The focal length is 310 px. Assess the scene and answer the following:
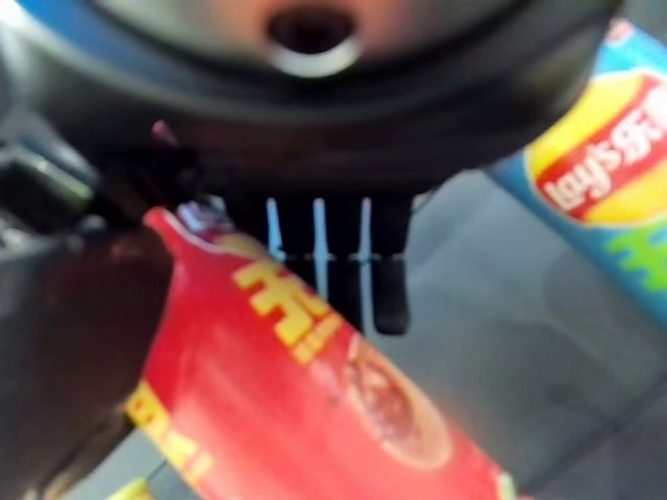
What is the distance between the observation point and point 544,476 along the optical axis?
23.3cm

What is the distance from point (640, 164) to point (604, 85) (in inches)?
1.29

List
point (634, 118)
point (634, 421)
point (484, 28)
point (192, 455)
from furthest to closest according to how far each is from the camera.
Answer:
1. point (634, 421)
2. point (634, 118)
3. point (192, 455)
4. point (484, 28)

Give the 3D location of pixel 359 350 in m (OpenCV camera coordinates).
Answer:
(0.008, 0.025, 0.088)

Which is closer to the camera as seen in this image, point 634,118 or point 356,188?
point 356,188

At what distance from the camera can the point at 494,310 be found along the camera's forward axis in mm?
252

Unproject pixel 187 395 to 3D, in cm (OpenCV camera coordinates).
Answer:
(-3.4, 3.2, 7.4)

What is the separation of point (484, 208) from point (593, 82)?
0.144m

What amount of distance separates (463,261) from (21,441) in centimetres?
26.7

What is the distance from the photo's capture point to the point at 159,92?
4.9cm

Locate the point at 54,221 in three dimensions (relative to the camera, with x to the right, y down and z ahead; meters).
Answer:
(-0.057, -0.008, 0.064)

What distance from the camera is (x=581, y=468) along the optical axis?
21.3 cm

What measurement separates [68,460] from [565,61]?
11.7 cm

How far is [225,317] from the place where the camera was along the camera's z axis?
76 mm

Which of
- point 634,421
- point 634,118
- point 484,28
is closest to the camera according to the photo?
point 484,28

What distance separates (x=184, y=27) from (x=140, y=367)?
6.8cm

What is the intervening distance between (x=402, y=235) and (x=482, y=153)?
5.5cm

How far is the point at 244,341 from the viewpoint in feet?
0.248

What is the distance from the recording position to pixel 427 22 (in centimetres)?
4.3

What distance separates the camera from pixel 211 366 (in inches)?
2.92

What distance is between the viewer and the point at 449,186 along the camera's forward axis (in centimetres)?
27.0

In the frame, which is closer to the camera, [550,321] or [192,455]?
[192,455]

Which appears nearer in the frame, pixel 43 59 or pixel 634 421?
pixel 43 59
